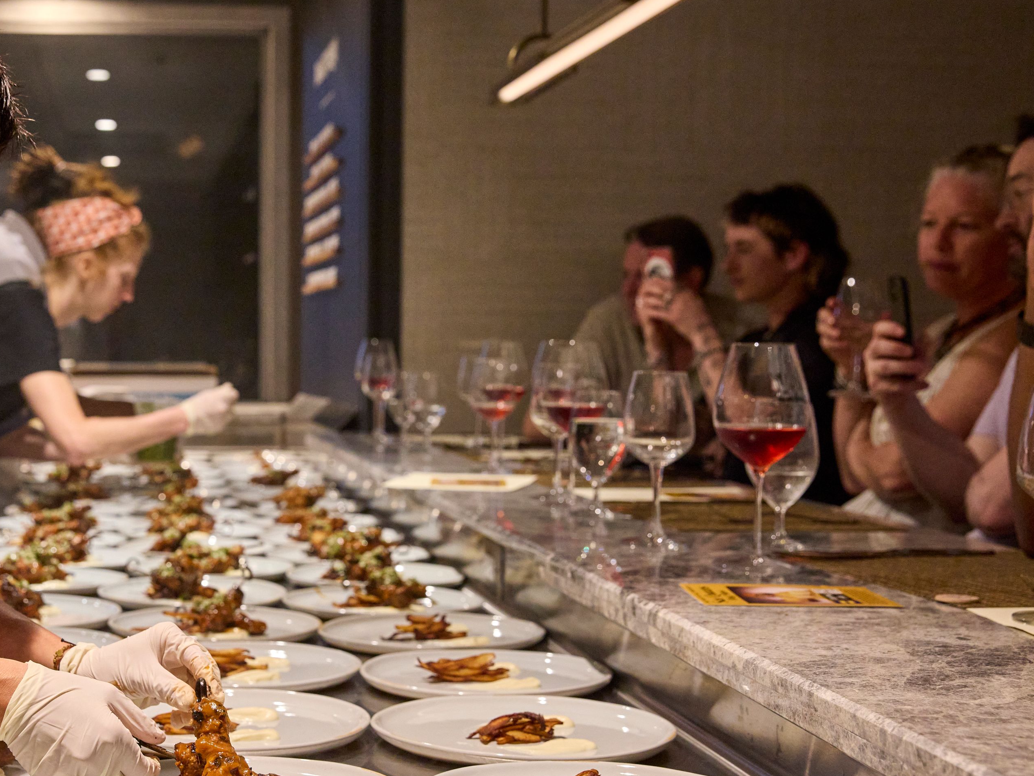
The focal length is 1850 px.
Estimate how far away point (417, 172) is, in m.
4.661
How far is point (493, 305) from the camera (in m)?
4.710
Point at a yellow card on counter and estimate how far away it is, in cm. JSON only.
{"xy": [784, 595], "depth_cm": 156.3}
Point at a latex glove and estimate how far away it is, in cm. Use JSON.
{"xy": [77, 732], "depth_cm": 128.5}
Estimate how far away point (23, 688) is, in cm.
130.8
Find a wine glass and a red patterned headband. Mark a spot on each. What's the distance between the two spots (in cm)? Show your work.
Wine glass: at (760, 414), depth ≈ 167.0 cm
Red patterned headband: at (84, 224), depth ≈ 335.8 cm
Gap across the image ≈ 85.6 cm
Depth gap = 335.8 - 167.0 = 168.8 cm
Total distance = sqrt(gap across the image^2 + depth gap^2) = sqrt(85.6^2 + 168.8^2) = 189.3 cm
